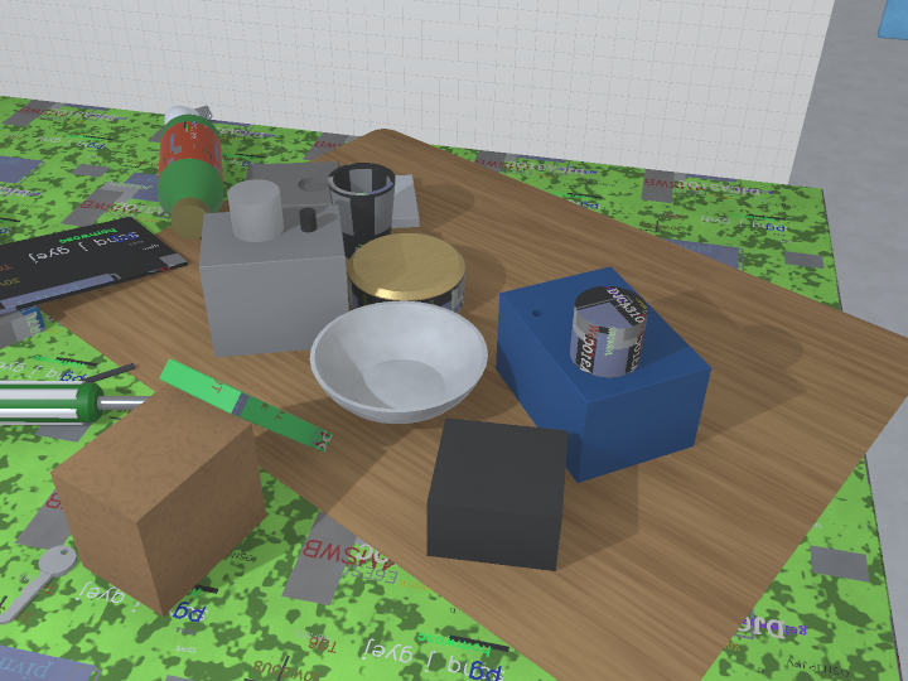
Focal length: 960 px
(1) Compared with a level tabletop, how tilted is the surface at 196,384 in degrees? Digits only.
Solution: 39
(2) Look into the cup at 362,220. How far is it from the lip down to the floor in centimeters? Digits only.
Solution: 6.0
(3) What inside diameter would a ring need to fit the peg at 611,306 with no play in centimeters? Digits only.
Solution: 4.1
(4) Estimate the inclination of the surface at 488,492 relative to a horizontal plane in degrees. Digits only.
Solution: 0
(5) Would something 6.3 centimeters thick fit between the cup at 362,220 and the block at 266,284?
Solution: No
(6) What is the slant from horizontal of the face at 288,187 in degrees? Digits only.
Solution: 0
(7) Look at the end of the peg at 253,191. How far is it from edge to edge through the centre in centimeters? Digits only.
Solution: 3.4
